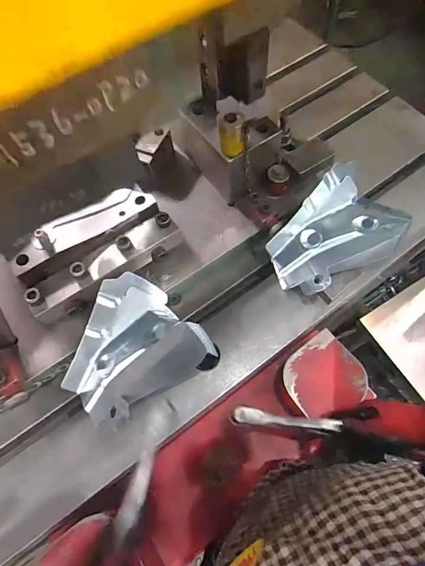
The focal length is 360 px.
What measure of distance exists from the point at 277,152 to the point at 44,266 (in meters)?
0.425

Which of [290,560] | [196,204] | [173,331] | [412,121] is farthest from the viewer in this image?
[412,121]

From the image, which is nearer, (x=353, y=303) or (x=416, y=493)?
(x=416, y=493)

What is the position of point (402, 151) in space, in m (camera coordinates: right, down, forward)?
(0.449, -0.311, 0.835)

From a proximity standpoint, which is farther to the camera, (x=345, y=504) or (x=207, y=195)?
(x=207, y=195)

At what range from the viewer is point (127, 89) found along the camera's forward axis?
1.154ft

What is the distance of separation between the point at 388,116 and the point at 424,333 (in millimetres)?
513

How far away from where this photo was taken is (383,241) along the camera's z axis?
0.561m

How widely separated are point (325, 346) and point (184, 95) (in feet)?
1.335

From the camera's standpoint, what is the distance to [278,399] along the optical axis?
1.966ft

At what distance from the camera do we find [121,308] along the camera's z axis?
0.545 metres

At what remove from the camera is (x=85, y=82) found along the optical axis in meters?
0.329

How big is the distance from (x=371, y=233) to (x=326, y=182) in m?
0.109

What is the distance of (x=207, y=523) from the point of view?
543mm

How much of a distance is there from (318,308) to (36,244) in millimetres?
466

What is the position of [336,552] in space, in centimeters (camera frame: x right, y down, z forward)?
(7.8, 16.9, 21.9)

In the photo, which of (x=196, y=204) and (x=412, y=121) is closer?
(x=196, y=204)

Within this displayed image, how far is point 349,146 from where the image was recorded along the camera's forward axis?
897 millimetres

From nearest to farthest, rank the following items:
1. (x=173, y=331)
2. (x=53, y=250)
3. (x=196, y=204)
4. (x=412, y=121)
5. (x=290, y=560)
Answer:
(x=290, y=560) < (x=173, y=331) < (x=53, y=250) < (x=196, y=204) < (x=412, y=121)

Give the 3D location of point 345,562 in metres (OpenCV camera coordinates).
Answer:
(0.081, 0.171, 0.213)

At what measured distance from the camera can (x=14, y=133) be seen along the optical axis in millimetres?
325

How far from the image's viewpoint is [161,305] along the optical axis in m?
0.582

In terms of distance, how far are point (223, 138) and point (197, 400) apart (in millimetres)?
406
